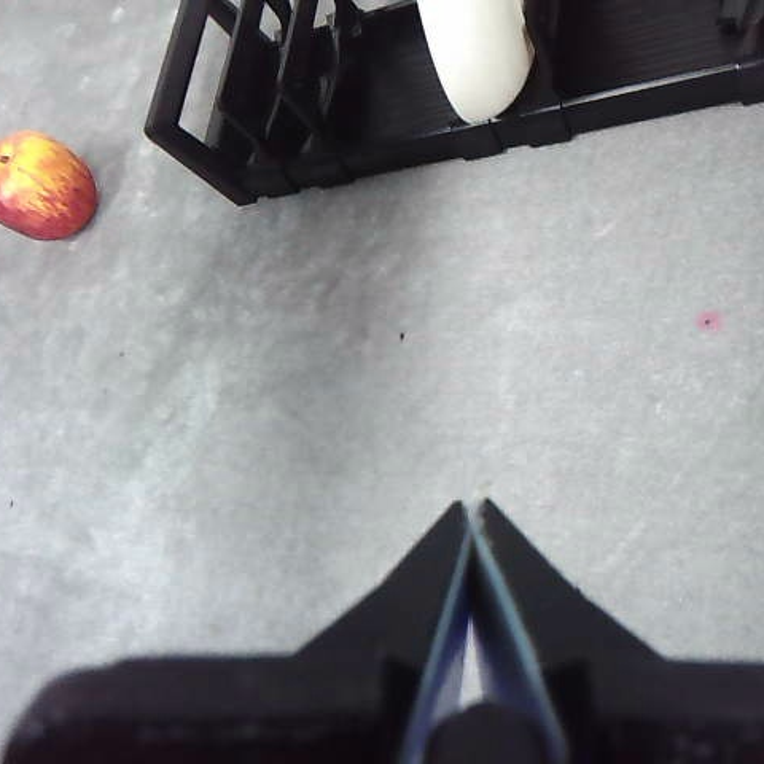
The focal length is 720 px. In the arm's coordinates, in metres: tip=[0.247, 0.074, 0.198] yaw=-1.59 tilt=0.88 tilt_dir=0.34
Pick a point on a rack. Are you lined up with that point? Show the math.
Rack: pixel (530, 126)
Going straight down, the gripper lands at: (655, 627)
Gap right in the image ≈ -0.036 m
Gap up in the image ≈ 0.251 m
Image right, in the arm's axes = (cos(yaw), sin(yaw)) = (cos(-1.59), sin(-1.59)) = (-0.019, -1.000)
Image up, in the arm's axes = (-sin(yaw), cos(yaw)) = (1.000, -0.019)
Move = gap right · image right + gap up · image up = -0.036 · (-0.019, -1.000) + 0.251 · (1.000, -0.019) = (0.252, 0.031) m
Goal = tip + move = (0.247, 0.074) + (0.252, 0.031) = (0.499, 0.105) m
Distance to move = √(0.252² + 0.031²) = 0.254 m
Lined up (within 0.02 m)? 0.254 ≥ 0.02, so no
